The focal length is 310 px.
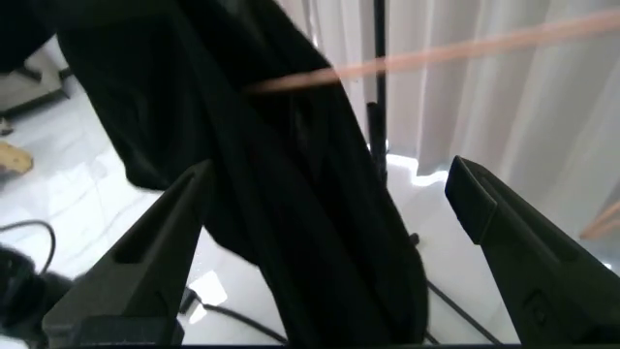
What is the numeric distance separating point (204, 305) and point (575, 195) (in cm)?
139.4

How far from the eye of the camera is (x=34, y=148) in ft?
7.750

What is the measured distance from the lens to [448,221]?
1298 millimetres

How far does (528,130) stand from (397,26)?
620mm

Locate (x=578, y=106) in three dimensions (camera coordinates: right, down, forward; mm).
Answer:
(781, -196, 899)

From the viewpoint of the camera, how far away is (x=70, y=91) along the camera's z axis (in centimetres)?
296.0

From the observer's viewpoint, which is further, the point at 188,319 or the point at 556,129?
the point at 188,319

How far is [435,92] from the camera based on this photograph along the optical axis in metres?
1.270

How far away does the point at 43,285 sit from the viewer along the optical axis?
404mm

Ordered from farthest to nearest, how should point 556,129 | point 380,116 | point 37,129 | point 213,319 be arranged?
point 37,129 > point 213,319 > point 556,129 > point 380,116

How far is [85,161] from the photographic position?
207.7 cm

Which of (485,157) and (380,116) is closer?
(380,116)

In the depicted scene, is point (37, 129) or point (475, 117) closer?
point (475, 117)

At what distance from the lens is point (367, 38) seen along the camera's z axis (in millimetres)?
1421

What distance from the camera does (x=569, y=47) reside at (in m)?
0.836

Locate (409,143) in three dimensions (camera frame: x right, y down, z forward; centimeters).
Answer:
(50.3, -15.0, 157.6)

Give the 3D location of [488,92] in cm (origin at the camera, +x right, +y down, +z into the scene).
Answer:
(63.6, -28.7, 110.5)

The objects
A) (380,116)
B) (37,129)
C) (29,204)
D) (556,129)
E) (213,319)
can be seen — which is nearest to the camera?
(380,116)

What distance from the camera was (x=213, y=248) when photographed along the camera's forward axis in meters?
1.399

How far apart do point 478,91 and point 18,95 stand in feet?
11.875

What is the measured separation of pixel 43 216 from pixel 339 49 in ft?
6.247

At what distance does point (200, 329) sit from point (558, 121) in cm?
140.5

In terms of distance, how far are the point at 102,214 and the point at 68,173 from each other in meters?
0.610
